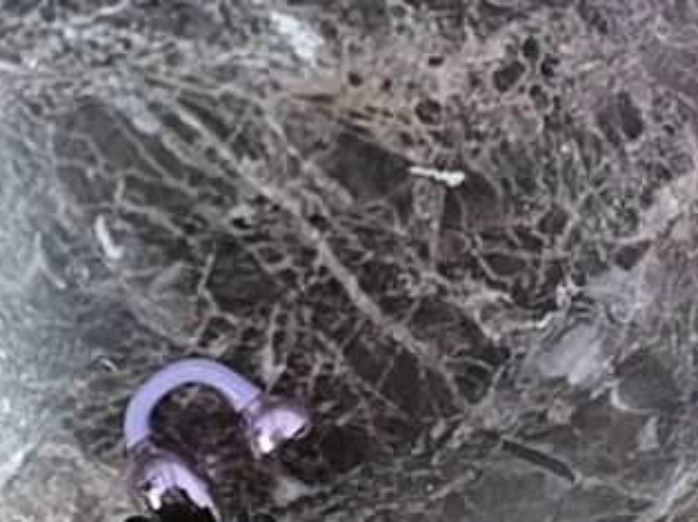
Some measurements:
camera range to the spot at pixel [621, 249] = 0.123 metres
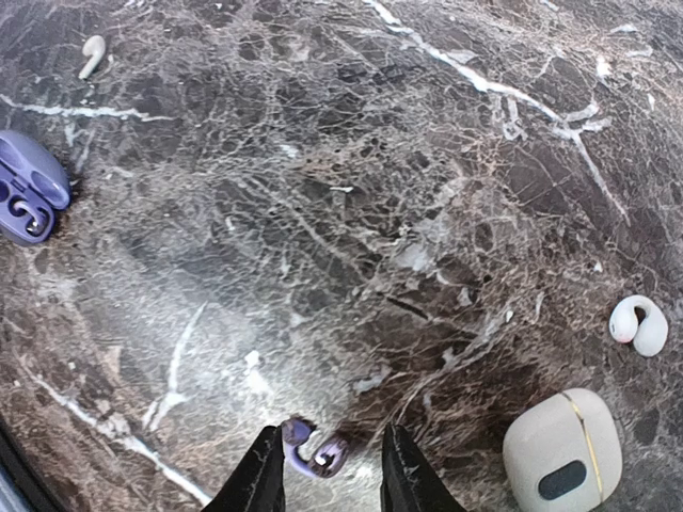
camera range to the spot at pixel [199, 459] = 0.142 metres
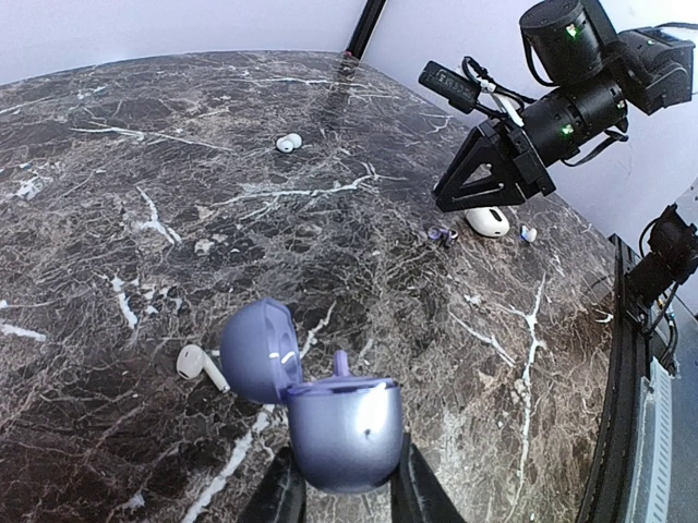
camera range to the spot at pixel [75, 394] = 0.149 metres
